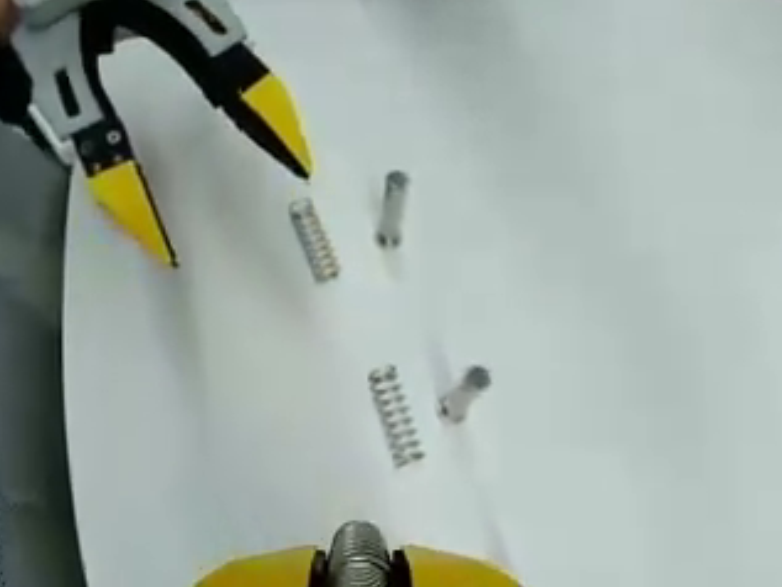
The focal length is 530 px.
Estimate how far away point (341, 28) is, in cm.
39.9
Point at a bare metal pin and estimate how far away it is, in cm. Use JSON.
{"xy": [395, 198], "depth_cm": 26.7}
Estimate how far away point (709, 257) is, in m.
0.315
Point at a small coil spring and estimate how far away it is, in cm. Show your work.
Position in the image: (388, 395)
Edges: (379, 368), (410, 461)
Size in pixels = √((410 − 379)² + (461 − 368)²) = 98 px
Physical size ≈ 5.2 cm
Depth = focal length × physical size / size in pixels = 530 × 5.2 / 98 = 28.1 cm
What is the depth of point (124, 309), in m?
0.294
